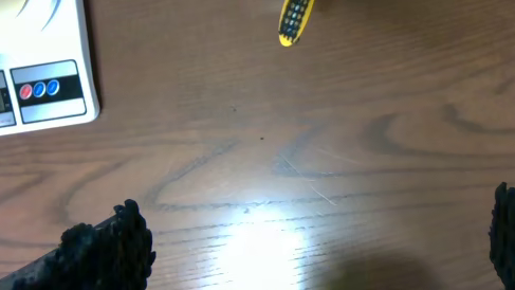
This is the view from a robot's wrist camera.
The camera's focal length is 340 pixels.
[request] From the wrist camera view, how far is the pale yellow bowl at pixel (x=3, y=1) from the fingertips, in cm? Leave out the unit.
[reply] 33.7
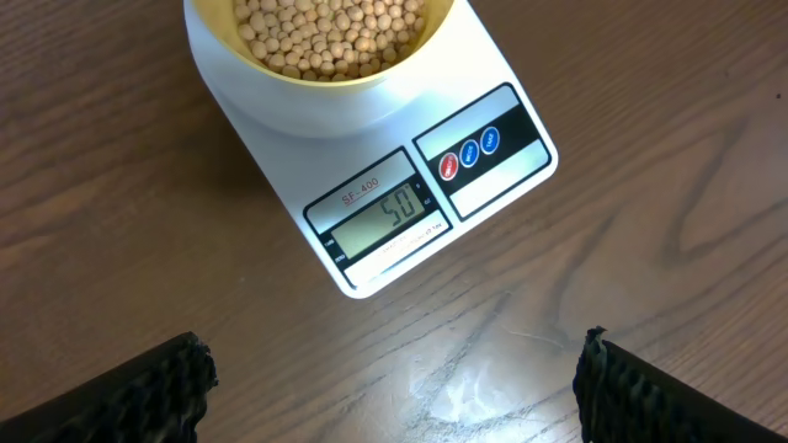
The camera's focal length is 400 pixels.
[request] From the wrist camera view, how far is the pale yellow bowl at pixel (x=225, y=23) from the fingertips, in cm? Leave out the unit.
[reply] 16.2
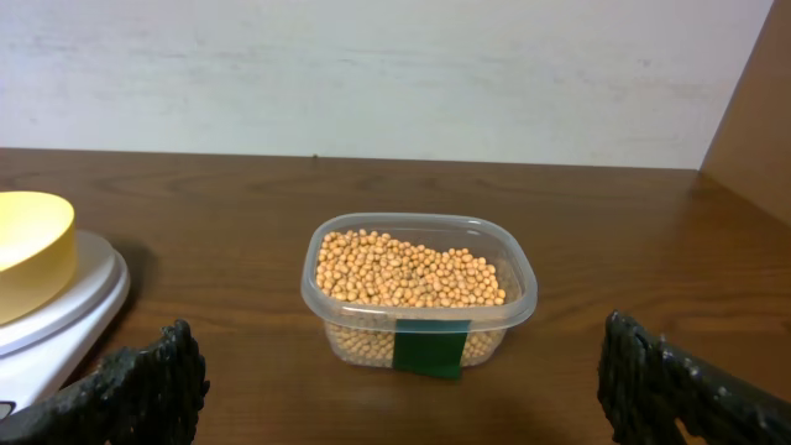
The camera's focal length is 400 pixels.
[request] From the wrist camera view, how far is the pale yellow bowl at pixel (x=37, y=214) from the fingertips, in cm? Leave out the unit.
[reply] 34.3
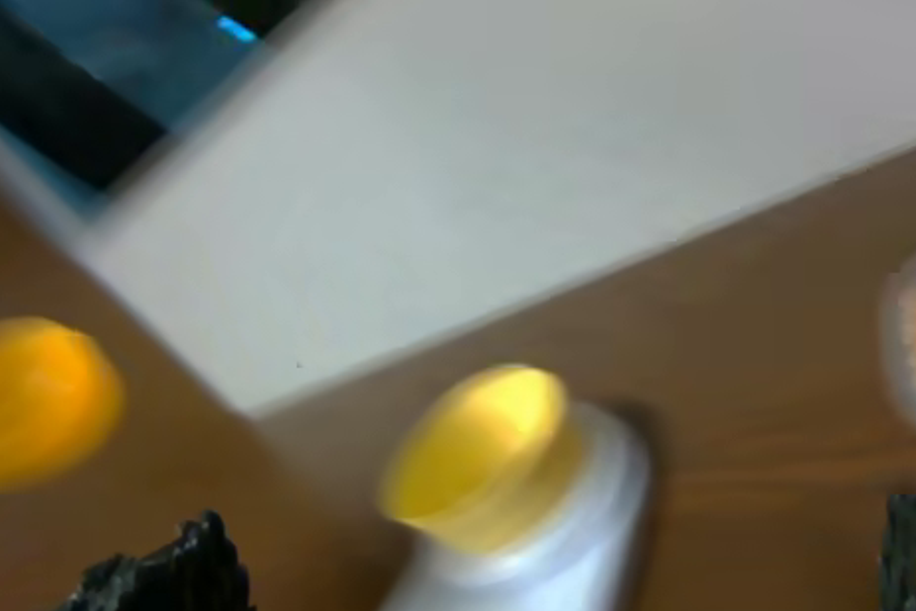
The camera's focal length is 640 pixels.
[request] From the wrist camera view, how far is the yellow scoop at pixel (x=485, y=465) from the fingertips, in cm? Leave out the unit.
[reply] 32.9
